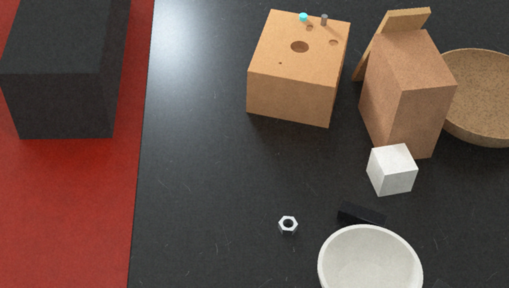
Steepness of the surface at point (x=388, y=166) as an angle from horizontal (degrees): 0°
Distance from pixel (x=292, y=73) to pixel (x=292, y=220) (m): 0.19 m
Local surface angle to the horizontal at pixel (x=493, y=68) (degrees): 57°
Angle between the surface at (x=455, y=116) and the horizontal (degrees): 0°
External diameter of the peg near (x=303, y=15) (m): 0.01 m
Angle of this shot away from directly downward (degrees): 42°
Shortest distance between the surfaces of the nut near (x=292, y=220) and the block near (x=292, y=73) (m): 0.16 m
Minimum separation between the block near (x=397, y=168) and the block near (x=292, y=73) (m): 0.08 m
